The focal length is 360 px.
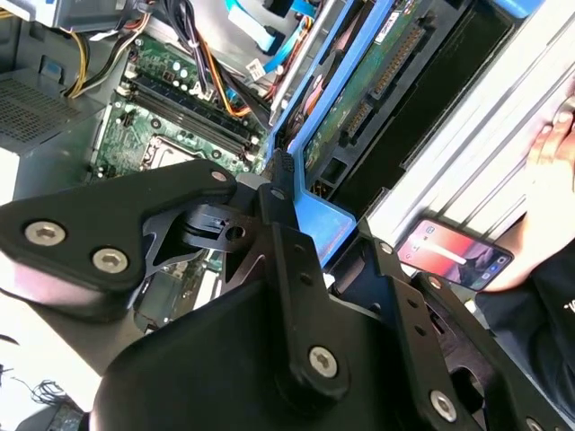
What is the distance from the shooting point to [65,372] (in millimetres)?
63

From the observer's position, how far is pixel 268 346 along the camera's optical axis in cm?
6.9

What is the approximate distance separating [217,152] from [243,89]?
0.106 meters

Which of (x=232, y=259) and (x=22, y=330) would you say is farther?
(x=232, y=259)

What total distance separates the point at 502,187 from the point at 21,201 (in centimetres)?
50.7

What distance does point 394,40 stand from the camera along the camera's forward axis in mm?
114

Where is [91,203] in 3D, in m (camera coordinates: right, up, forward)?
(-0.042, 0.002, 0.076)

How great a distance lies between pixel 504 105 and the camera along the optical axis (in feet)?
1.318

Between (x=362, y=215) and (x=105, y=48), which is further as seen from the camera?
(x=105, y=48)

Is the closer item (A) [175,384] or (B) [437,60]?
(A) [175,384]

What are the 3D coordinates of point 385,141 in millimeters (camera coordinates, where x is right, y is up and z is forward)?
(35, 25, 125)

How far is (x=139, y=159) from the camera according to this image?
0.425m

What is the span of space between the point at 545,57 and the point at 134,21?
1.384 ft

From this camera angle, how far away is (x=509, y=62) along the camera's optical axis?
0.378 m

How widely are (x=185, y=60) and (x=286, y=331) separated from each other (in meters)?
0.369

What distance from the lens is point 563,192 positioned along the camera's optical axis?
410 mm

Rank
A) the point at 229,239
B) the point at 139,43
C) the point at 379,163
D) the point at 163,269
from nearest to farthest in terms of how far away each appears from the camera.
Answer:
the point at 229,239, the point at 379,163, the point at 139,43, the point at 163,269

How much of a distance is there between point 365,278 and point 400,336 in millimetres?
36

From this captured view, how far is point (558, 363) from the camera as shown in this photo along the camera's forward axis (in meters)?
0.500

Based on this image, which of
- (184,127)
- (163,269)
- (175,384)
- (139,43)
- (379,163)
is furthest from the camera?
(163,269)

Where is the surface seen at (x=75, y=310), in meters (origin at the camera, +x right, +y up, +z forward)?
(-0.038, -0.018, 0.064)

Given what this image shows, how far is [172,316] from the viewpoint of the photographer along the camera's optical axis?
0.410 metres
